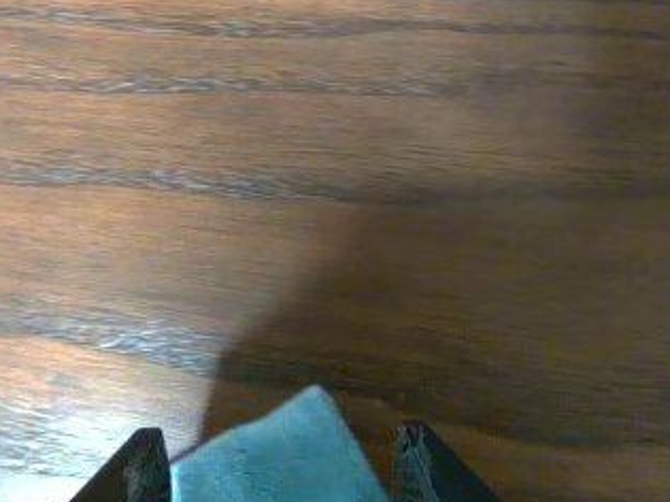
Between the spot at pixel (71, 254) and the spot at pixel (656, 273), how far is it? [millimeters] Format: JSON
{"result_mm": 94}

What is the Euclidean distance between the spot at pixel (386, 454) and the spot at pixel (56, 20)? [millimeters] Format: JSON
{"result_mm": 92}

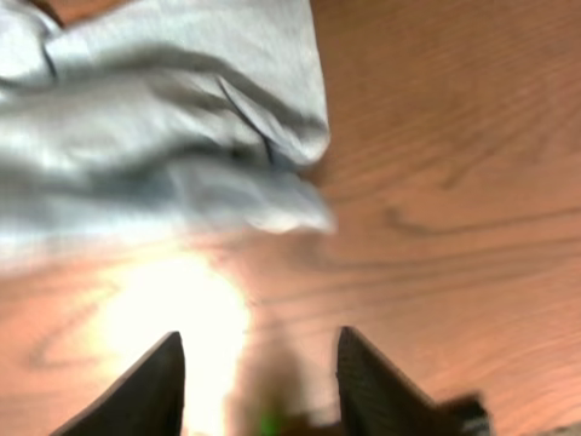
Between the spot at pixel (115, 91) and the spot at pixel (268, 132), how far is it? [millimeters] Format: JSON
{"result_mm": 110}

What is the Euclidean distance between the spot at pixel (427, 291) and the spot at pixel (187, 246)? [millimeters] Format: JSON
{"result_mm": 206}

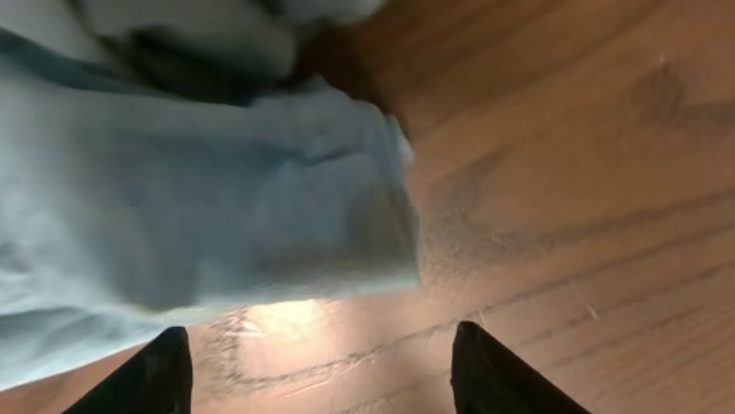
Between the spot at pixel (665, 246) and the spot at pixel (448, 304), how far is it? [millimeters] Format: JSON
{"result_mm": 78}

What is the Euclidean distance between the spot at pixel (265, 404) and the spot at pixel (573, 328)? [millimeters] Format: JSON
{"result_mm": 116}

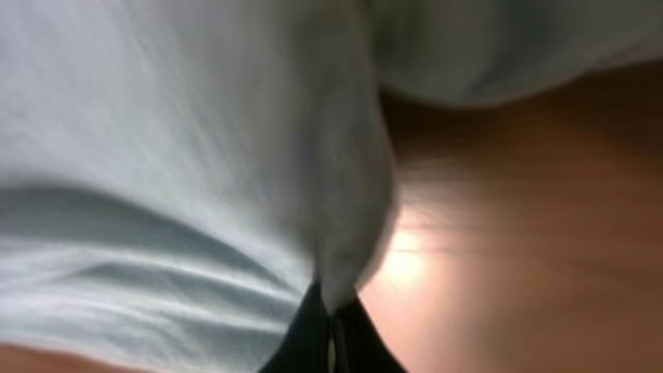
Between the spot at pixel (541, 89) and the spot at pixel (415, 284), how far is it? [millimeters] Format: JSON
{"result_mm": 81}

What is the Euclidean distance between the spot at pixel (274, 174) and the spot at pixel (657, 170)? [millimeters] Format: JSON
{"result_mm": 118}

